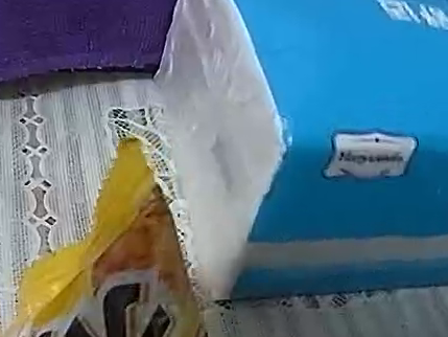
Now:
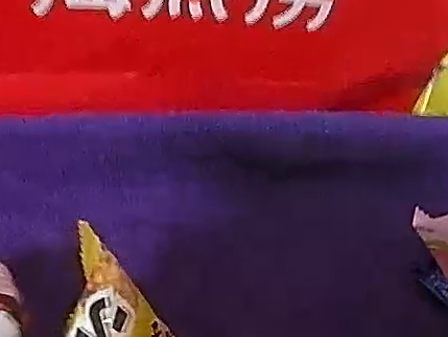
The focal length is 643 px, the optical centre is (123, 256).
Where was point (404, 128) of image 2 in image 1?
out of view
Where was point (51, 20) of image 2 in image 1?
out of view
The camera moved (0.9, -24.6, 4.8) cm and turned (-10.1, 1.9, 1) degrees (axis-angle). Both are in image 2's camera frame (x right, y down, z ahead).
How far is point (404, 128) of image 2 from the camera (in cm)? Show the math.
In image 1: out of view, so can't triangulate
Depth ≈ 23.6 cm
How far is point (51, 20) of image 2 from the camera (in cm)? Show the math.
In image 1: out of view, so can't triangulate
Depth ≈ 18.5 cm
